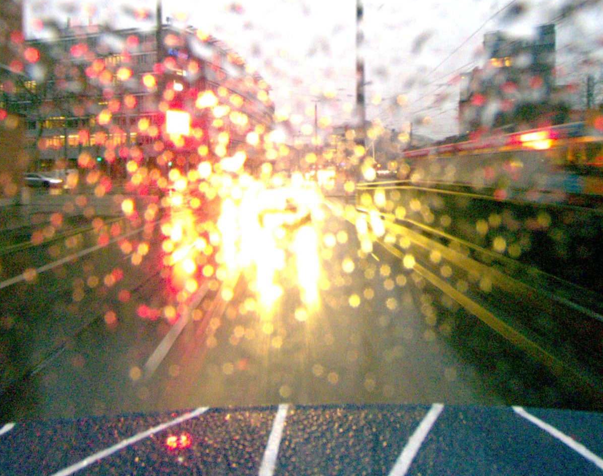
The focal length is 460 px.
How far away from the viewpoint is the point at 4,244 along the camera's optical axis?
1135cm

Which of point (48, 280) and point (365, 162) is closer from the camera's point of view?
point (48, 280)

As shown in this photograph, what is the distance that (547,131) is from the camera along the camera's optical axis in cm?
1655

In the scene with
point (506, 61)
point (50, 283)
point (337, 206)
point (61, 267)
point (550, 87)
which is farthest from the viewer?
point (506, 61)

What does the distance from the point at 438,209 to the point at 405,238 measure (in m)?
1.78

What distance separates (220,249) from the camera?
10.3 m

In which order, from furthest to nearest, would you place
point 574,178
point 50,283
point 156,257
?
point 574,178
point 156,257
point 50,283

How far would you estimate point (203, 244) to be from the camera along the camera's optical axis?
1083 centimetres

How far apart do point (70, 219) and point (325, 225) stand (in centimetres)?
977

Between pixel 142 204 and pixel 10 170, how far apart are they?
20.5ft

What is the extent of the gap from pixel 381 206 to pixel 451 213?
508cm

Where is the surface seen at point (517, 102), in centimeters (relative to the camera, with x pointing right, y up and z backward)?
(3232, 2034, -6735)

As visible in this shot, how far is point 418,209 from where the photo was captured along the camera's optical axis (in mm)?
8763

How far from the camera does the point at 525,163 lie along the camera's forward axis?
59.5ft

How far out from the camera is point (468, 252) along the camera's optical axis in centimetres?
658

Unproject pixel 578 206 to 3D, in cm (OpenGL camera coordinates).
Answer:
(888, 106, -1498)

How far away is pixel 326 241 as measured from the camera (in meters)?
10.7

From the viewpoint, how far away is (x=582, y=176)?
14682 mm

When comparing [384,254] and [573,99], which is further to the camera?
[573,99]

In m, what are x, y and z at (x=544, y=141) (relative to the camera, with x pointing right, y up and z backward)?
(8.83, 3.58, -16.64)

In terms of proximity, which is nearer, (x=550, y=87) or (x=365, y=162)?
(x=365, y=162)

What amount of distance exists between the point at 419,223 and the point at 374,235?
2.00 m

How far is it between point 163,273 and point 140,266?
941 millimetres
